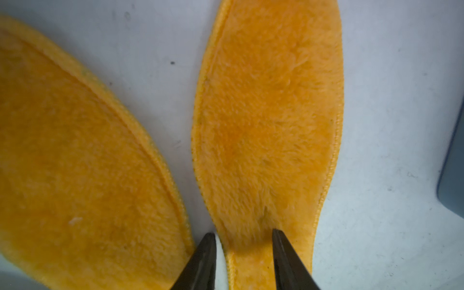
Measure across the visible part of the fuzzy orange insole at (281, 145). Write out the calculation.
True size ≈ 8.3 cm
Edge pixels: (192, 145), (339, 145)
Size in the image = 339 − 192 = 147 px
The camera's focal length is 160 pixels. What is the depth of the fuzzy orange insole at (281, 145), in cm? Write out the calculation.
Distance from the camera = focal length × true size ÷ size in the image = 160 × 8.3 ÷ 147 = 9.0 cm
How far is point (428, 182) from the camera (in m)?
0.12
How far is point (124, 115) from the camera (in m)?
0.07
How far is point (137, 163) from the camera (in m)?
0.07
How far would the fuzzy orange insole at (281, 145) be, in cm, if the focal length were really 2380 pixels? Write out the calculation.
Distance from the camera = focal length × true size ÷ size in the image = 2380 × 8.3 ÷ 147 = 134.4 cm
